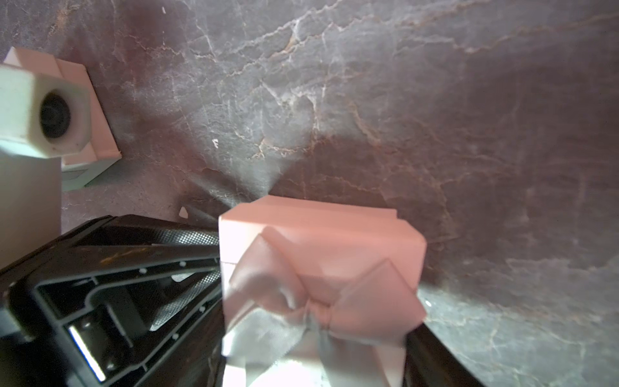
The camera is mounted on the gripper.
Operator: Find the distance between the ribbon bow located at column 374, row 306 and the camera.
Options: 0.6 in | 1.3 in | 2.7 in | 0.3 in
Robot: 2.7 in
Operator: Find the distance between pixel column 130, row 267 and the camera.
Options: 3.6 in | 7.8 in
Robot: 3.6 in
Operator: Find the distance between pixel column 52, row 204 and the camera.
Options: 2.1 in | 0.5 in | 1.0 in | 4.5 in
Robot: 4.5 in
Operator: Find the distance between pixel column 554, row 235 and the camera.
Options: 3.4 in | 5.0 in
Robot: 3.4 in
